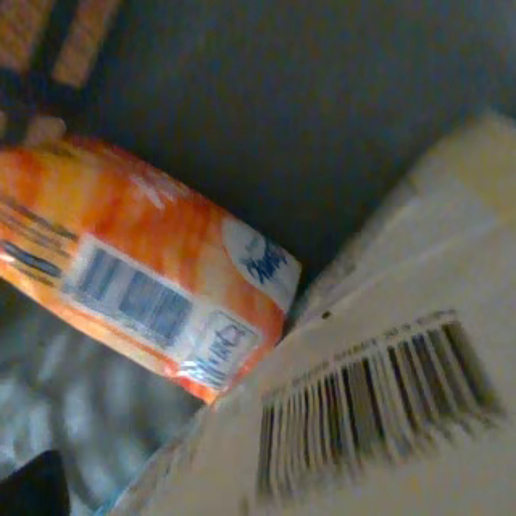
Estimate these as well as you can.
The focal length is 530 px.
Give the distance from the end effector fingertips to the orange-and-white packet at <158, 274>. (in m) 0.048 m, roughly.
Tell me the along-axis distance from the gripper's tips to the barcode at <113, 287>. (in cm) Approximately 3.4 cm.
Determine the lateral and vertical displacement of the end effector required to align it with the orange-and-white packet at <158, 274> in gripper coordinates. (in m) It's 0.021 m left and 0.025 m up in the gripper's frame.
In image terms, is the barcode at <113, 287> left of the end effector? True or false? true
